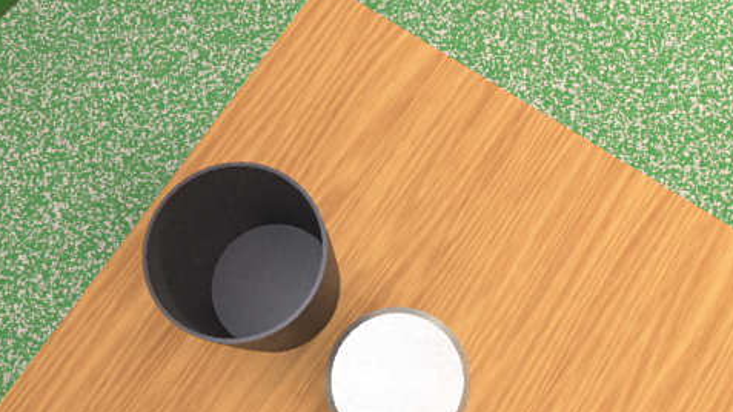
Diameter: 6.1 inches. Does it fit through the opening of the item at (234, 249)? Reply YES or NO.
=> NO
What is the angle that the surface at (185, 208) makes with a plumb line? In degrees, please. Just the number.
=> 1
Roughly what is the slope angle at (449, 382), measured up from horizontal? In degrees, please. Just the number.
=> 0
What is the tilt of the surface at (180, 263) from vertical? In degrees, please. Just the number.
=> 1
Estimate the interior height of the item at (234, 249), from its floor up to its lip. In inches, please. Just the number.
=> 4.8
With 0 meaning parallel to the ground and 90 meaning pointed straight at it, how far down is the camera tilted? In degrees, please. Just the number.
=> 75
